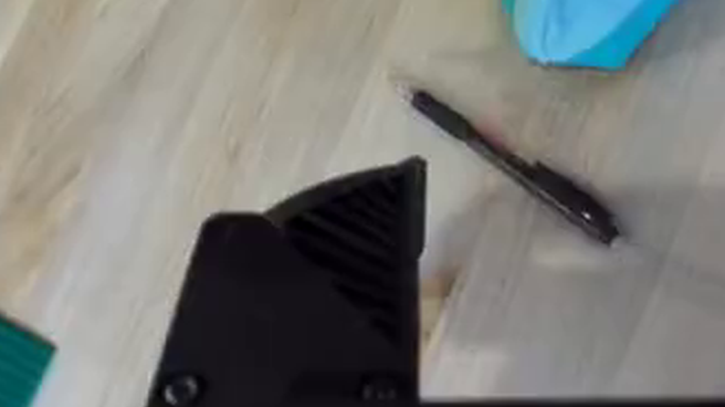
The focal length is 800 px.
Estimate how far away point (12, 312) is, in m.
0.47
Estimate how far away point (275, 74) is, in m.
0.46
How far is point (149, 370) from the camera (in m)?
0.44
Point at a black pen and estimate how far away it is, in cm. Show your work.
Pixel: (513, 164)
Edges: (414, 86), (619, 236)
Span in pixels = √((619 - 414)² + (236 - 86)²) = 254 px
Physical span ≈ 13.1 cm
Depth = focal length × physical span / span in pixels = 800 × 13.1 / 254 = 41.3 cm
